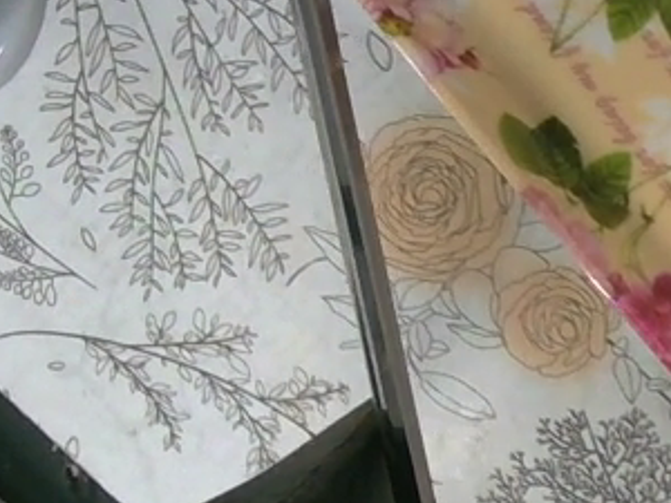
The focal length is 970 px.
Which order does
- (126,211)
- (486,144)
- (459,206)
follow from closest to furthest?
(486,144)
(459,206)
(126,211)

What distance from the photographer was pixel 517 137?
214mm

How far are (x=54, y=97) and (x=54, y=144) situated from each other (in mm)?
11

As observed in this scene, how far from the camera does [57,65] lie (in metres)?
0.248

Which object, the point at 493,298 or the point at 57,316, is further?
the point at 57,316

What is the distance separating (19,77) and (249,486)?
16.6cm

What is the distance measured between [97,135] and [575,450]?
136 millimetres

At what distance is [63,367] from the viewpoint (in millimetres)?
262

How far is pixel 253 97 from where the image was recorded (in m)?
0.238

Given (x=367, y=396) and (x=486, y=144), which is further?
(x=367, y=396)

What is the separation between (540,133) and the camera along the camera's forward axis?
21.8cm

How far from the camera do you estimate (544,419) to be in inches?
9.17

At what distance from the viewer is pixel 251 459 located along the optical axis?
25.4cm

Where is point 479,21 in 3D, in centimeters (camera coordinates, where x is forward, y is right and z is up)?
(21.8, 3.3, 5.2)

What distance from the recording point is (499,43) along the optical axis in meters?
0.218

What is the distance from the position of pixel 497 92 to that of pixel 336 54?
0.124ft

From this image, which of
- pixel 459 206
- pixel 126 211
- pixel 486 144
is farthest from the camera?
pixel 126 211

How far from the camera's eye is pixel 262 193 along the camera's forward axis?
24.1cm

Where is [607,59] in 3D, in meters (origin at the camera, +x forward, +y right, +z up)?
(0.211, 0.060, 0.043)

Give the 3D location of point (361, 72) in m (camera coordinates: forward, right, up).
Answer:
(0.230, 0.007, 0.041)

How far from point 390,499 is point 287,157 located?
11.8cm

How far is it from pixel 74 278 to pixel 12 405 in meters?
0.039
